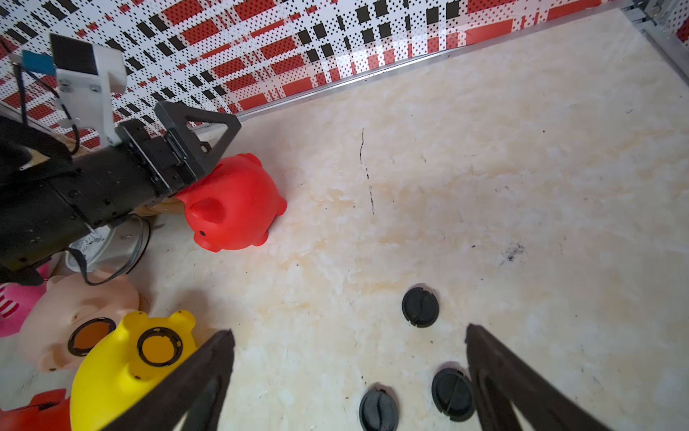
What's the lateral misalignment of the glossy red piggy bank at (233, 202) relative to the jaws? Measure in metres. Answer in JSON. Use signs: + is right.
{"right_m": -0.136}
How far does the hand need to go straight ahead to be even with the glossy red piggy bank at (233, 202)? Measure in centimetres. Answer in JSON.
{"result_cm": 19.6}
